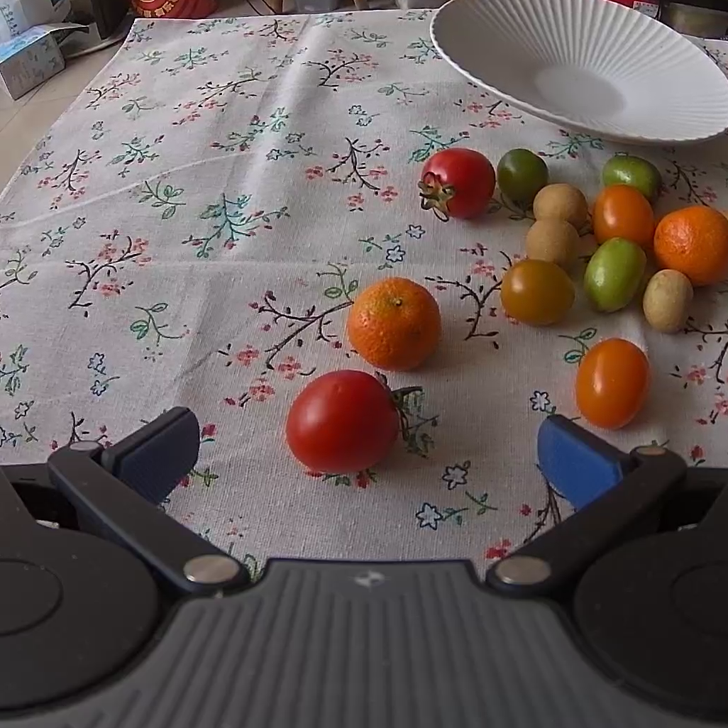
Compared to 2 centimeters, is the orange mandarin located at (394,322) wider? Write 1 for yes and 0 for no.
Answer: 1
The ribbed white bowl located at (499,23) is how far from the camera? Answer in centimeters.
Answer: ~34.2 centimeters
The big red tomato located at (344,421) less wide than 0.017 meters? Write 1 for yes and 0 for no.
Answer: 0
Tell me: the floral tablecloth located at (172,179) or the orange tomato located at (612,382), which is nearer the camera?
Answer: The orange tomato
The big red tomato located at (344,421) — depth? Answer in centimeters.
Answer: ~16.8 centimeters
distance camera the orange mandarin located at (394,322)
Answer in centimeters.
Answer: ~19.7 centimeters
